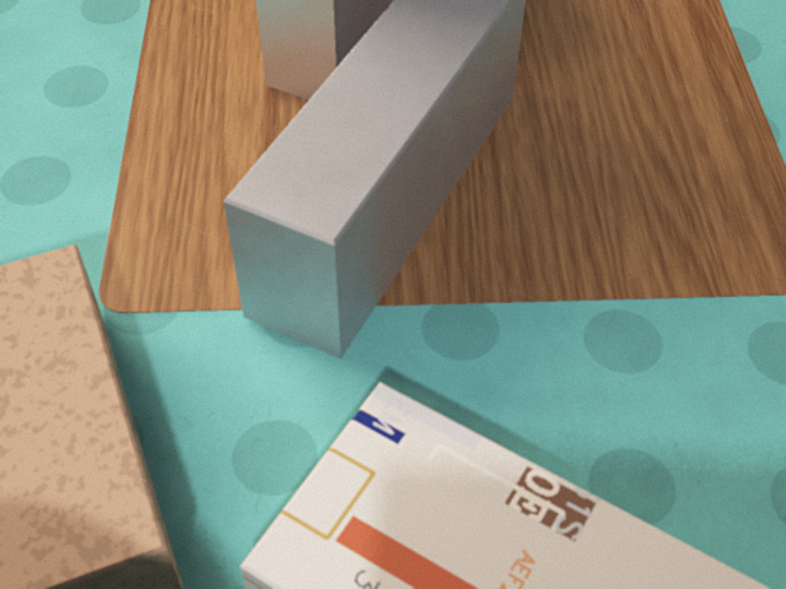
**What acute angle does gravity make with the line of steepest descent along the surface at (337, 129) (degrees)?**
90

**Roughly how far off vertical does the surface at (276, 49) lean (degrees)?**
0

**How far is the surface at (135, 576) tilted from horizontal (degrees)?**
90

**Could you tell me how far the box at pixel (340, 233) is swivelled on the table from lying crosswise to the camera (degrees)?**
63

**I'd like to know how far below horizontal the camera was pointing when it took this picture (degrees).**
52

